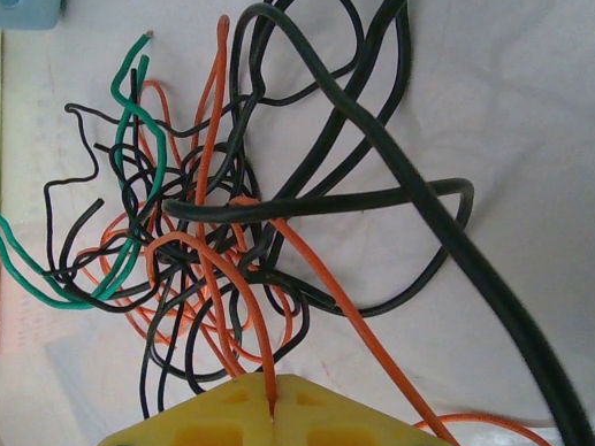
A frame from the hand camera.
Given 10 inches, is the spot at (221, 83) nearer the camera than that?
Yes
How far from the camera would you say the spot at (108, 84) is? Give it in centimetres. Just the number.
18.9
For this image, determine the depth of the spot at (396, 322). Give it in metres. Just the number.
0.125
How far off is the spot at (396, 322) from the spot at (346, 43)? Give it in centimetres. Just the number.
7.4
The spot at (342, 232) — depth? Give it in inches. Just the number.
5.1
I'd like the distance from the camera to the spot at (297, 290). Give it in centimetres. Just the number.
13.6
